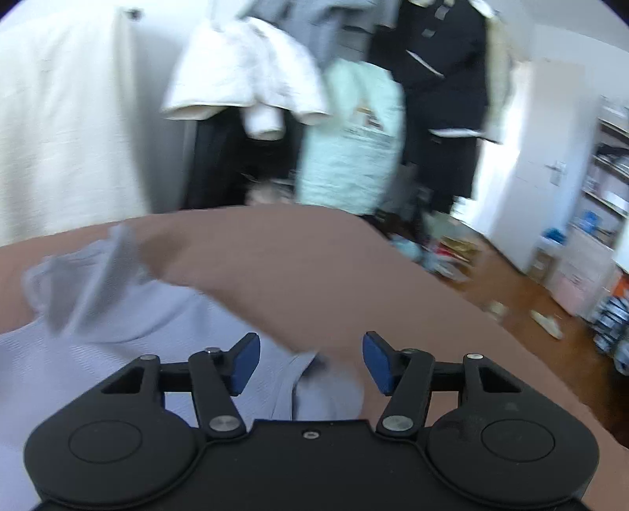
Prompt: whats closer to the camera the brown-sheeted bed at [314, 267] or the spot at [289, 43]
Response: the brown-sheeted bed at [314, 267]

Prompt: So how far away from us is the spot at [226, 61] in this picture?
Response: 562 mm

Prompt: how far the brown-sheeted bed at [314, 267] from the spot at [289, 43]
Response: 615 mm

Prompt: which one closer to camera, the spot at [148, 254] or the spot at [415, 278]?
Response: the spot at [148, 254]

